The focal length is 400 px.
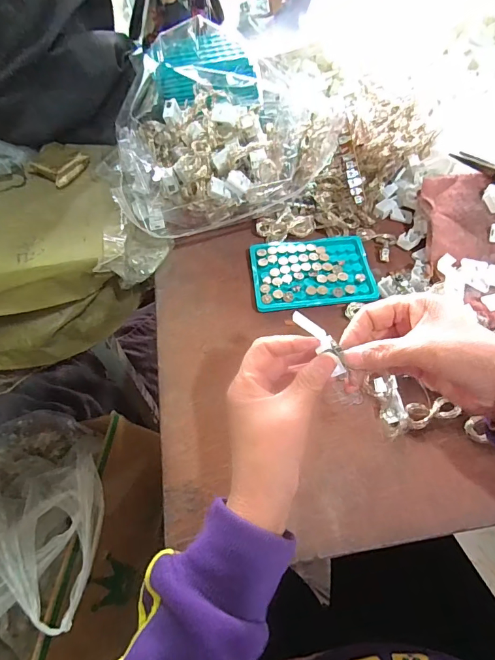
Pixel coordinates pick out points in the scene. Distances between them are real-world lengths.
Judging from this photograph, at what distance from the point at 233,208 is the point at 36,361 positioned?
0.364 meters

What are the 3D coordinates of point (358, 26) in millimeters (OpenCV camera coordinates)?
(185, -505, 663)

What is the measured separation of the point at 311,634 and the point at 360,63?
813mm

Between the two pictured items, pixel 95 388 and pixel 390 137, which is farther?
pixel 95 388

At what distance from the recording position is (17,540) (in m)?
0.492

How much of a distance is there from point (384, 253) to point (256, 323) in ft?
0.571

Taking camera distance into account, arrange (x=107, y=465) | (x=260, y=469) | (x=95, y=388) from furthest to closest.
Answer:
(x=95, y=388)
(x=107, y=465)
(x=260, y=469)

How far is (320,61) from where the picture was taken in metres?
0.653

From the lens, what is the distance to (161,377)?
1.302 ft

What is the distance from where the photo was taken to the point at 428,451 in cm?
34.4

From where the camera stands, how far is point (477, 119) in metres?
0.580

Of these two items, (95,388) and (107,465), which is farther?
(95,388)

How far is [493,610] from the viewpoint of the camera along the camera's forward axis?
1.491 ft

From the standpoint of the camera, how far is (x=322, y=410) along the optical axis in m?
0.367

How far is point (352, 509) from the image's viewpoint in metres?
0.319

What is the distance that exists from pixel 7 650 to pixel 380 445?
0.574 meters

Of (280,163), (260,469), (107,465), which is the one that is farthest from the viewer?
(107,465)

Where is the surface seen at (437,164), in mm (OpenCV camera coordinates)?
(248, -215, 518)

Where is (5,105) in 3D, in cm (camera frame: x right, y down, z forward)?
(-29.2, -27.0, 47.9)

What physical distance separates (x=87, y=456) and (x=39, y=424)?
226 millimetres

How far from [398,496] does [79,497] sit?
0.388 m

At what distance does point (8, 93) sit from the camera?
0.474 m
